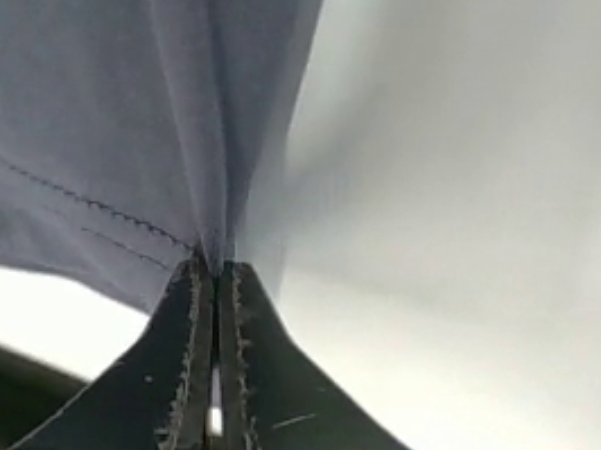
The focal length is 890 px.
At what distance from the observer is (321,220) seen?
156 mm

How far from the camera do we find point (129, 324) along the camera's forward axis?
0.580 feet

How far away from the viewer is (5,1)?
0.506 ft

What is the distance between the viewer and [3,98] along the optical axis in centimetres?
16.3

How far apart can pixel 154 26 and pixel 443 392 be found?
0.284 ft

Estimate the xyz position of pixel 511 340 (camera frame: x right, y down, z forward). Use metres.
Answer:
(0.037, 0.020, 0.154)

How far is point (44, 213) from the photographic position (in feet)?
0.567

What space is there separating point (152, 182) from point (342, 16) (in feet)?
0.156

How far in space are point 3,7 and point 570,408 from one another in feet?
0.425

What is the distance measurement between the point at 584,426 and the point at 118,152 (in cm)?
10.1

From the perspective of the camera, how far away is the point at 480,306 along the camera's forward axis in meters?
0.153

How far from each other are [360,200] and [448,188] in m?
0.016

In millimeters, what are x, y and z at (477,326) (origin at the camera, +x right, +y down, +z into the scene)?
(31, 18, 155)

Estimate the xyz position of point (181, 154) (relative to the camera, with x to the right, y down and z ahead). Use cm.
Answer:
(-2.3, -1.3, 15.4)

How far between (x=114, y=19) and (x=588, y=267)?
93mm

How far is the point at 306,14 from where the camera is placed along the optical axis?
140mm

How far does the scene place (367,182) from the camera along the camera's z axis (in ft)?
0.495

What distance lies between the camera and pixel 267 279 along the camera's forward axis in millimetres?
163
